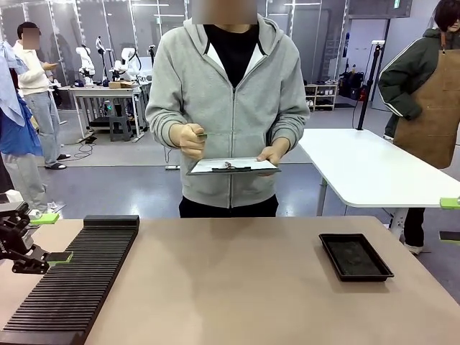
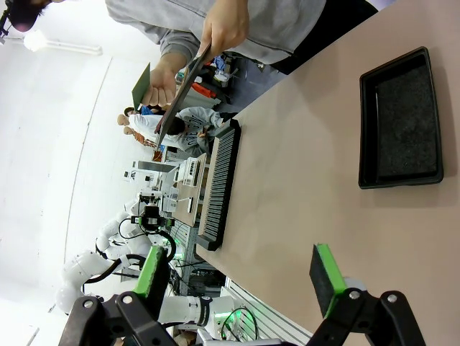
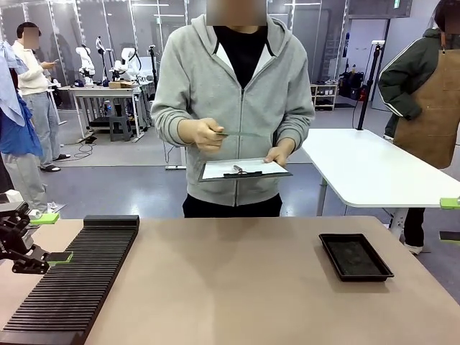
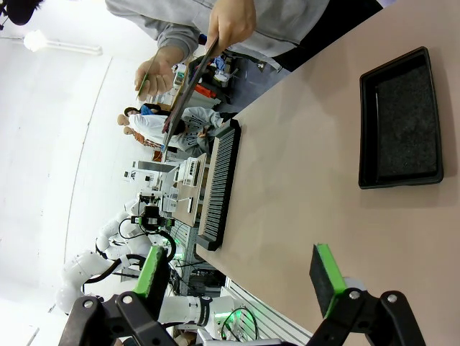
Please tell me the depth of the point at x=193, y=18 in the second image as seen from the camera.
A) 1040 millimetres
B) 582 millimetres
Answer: B
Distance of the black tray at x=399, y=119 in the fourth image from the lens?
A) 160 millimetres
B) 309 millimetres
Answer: B
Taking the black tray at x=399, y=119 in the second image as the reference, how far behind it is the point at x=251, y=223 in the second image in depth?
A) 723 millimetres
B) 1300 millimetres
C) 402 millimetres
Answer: C
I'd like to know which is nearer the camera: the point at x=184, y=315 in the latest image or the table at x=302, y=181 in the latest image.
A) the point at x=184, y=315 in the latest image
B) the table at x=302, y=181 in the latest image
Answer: B
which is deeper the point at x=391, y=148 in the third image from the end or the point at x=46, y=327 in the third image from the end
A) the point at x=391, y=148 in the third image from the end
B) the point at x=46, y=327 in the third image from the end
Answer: B
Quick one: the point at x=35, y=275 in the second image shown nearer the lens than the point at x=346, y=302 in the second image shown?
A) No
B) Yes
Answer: A
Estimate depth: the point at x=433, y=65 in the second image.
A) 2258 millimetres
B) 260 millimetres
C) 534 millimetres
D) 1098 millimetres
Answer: B
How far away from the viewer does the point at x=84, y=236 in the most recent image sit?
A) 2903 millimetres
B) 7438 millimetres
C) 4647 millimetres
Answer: C
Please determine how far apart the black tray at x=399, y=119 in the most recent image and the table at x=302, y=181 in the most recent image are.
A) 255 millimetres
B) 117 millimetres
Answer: A
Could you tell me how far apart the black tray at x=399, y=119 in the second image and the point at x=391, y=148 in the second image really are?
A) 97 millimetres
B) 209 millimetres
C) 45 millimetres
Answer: C
